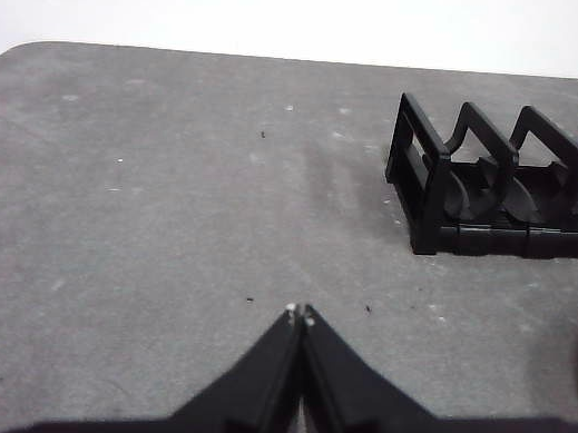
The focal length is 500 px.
Prompt: Depth of the spot at pixel (139, 17) minus depth of the spot at pixel (106, 234)? Answer in a sentence.
Response: Depth-wise, the spot at pixel (139, 17) exceeds the spot at pixel (106, 234) by 36.7 centimeters.

Prompt: which is nearer, the spot at pixel (353, 407) or the spot at pixel (84, 26)
Answer in a sentence.
Response: Of the spot at pixel (353, 407) and the spot at pixel (84, 26), nearest the camera position is the spot at pixel (353, 407).

Prompt: How much farther into the scene does the spot at pixel (345, 340) lie than the spot at pixel (42, 406)? Answer in a sentence.
Response: The difference in camera distance, the spot at pixel (345, 340) minus the spot at pixel (42, 406), is 5.0 centimeters.

